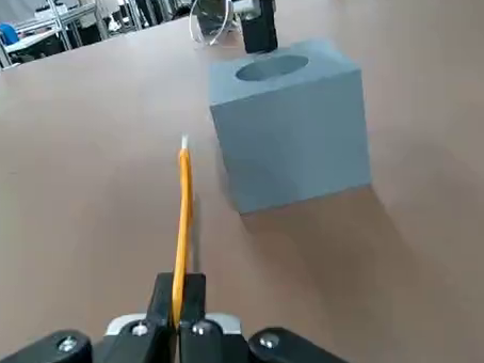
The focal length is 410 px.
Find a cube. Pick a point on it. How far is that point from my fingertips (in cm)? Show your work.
Where the fingertips would meet: at (184, 294), depth ≈ 15.6 cm
Cube: at (287, 106), depth ≈ 24.0 cm
Ahead = object depth - fingertip depth = 24.0 - 15.6 = 8.4 cm
Right of the fingertips ≈ 5.5 cm
Down from the fingertips ≈ -8.0 cm
Distance = √(ahead² + right² + down²) = √(8.4² + 5.5² + (-8.0)²) = 12.8 cm
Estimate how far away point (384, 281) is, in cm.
19.7
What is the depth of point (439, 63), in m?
0.427
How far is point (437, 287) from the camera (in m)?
0.186
